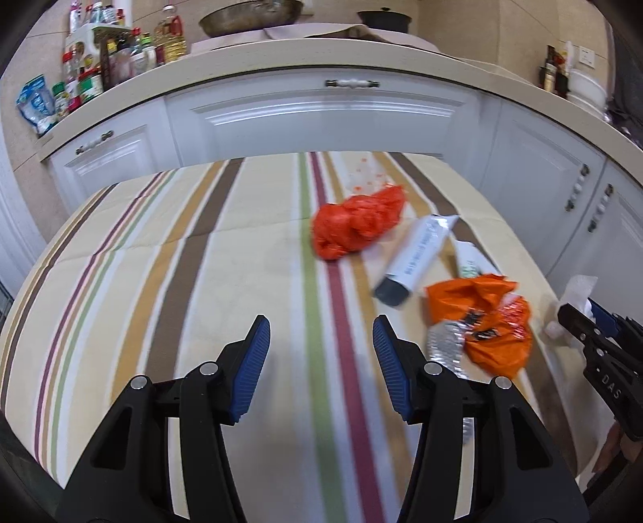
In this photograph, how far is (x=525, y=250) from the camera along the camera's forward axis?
22.5cm

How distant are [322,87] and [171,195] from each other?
0.36m

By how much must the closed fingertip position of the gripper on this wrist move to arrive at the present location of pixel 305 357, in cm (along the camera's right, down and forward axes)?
(-1.1, 3.0, 2.6)

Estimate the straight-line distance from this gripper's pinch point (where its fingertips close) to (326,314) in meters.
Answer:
0.05

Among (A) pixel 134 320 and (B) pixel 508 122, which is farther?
(B) pixel 508 122

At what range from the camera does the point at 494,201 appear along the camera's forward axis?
0.60 metres

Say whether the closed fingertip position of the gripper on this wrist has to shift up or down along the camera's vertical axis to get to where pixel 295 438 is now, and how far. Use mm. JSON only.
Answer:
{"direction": "down", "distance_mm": 69}

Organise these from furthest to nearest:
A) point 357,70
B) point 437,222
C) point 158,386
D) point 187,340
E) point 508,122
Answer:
1. point 508,122
2. point 357,70
3. point 437,222
4. point 187,340
5. point 158,386

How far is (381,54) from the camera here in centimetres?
37.7

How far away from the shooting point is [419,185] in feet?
1.06

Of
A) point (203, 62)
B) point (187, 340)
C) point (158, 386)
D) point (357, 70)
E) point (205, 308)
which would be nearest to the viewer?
point (158, 386)

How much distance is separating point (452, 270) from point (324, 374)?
14.7 cm

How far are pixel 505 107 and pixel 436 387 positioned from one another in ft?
2.44

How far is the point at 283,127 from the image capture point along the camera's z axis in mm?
479

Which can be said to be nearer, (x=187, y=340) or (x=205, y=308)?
(x=187, y=340)

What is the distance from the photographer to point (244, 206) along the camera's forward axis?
28.8 cm

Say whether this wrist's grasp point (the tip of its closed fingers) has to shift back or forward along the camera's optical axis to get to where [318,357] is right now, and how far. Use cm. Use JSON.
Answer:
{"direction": "forward", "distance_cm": 2.6}

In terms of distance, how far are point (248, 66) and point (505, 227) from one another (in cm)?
51.1

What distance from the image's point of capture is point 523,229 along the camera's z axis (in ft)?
1.66

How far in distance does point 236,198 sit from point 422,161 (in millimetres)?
319

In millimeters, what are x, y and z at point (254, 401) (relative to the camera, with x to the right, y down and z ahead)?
(-43, 88, 134)

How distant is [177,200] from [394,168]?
337 mm

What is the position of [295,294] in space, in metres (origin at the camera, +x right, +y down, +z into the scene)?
(-0.022, 0.027, 0.195)

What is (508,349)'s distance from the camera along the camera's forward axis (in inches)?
4.98

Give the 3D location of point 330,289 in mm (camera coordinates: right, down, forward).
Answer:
(6, 23, 197)

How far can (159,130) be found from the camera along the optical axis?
392mm
